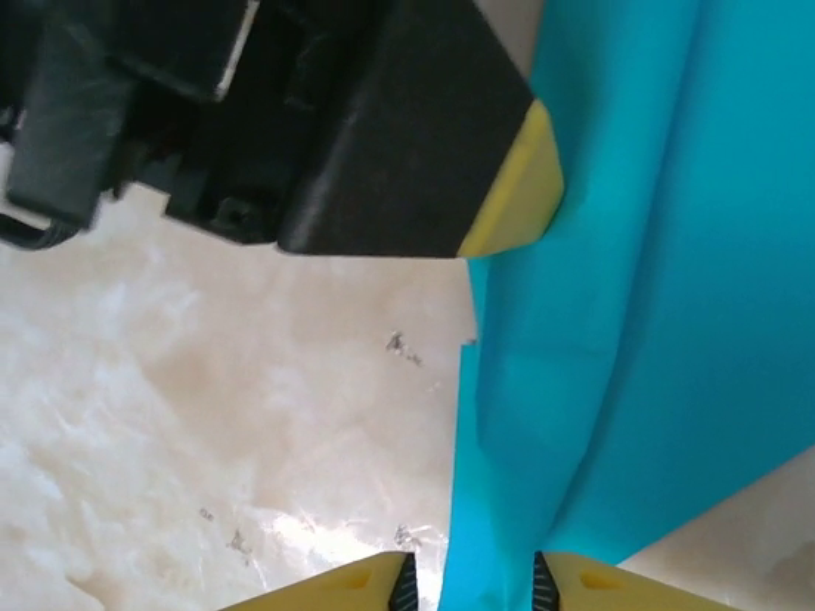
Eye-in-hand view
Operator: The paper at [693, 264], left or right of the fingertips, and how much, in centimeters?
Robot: Right 5.5 cm
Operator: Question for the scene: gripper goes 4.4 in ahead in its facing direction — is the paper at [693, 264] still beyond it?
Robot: Nope
